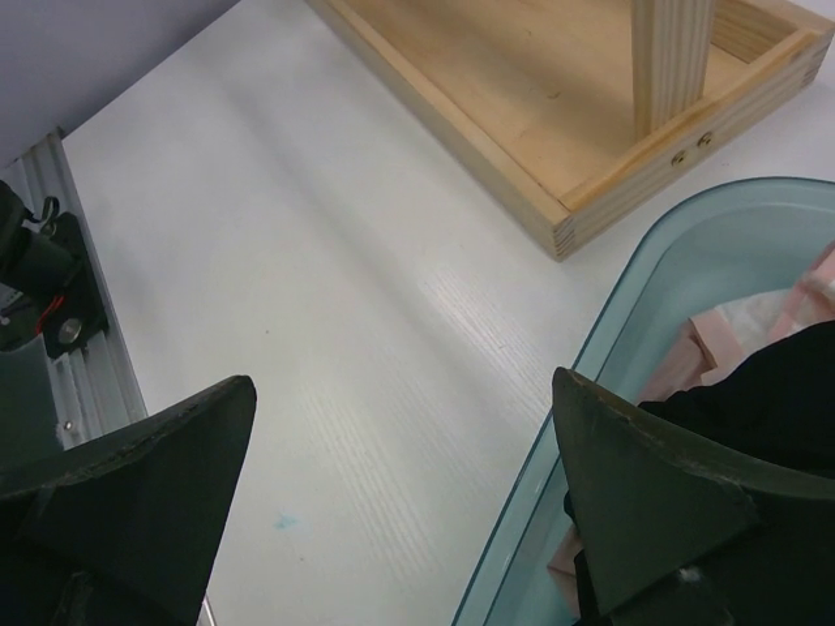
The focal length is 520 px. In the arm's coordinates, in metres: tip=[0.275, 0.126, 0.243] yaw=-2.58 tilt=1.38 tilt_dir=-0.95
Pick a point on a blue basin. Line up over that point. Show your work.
Blue basin: at (652, 261)
Going straight down, the gripper lands at: (513, 500)
Offset right in the image ≈ 0.100 m
Offset up in the image ≈ 0.108 m
Image right, in the arm's axes = (cos(yaw), sin(yaw)) = (cos(-2.58), sin(-2.58)) = (-0.846, -0.533)
Image up, in the arm's axes = (-sin(yaw), cos(yaw)) = (0.533, -0.846)
Move = offset right × image right + offset up × image up = 0.100 × (-0.846, -0.533) + 0.108 × (0.533, -0.846) = (-0.027, -0.145) m
Goal = tip + move = (0.275, 0.126) + (-0.027, -0.145) = (0.248, -0.019) m
Length of the move = √((-0.027)² + (-0.145)²) = 0.147 m
Already lined up (within 0.02 m)? 0.147 ≥ 0.02, so no
